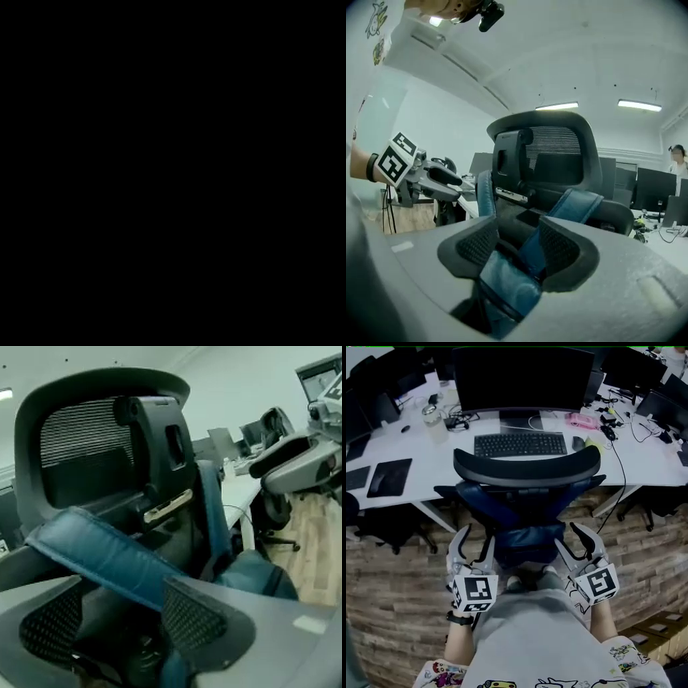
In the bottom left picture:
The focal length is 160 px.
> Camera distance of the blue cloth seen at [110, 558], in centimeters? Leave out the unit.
16.0
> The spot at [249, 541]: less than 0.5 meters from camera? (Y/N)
N.
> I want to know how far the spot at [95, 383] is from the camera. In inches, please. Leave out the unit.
4.7
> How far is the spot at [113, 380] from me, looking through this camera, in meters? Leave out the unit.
0.129
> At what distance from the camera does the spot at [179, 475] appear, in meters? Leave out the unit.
0.202
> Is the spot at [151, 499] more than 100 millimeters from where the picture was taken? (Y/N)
Y.
